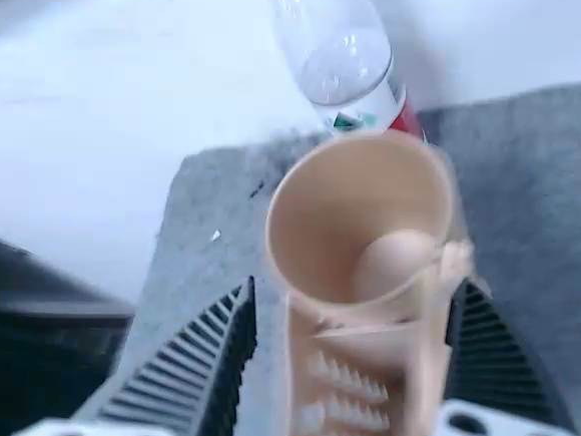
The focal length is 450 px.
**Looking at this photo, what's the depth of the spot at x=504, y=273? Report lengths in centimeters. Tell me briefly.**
28.0 cm, roughly.

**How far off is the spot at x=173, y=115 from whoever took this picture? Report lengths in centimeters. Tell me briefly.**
41.1 cm, roughly.

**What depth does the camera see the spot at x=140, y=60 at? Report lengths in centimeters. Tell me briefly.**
Estimated at 36.4 cm.

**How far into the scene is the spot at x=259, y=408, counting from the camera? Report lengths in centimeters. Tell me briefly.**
29.8 cm, roughly.

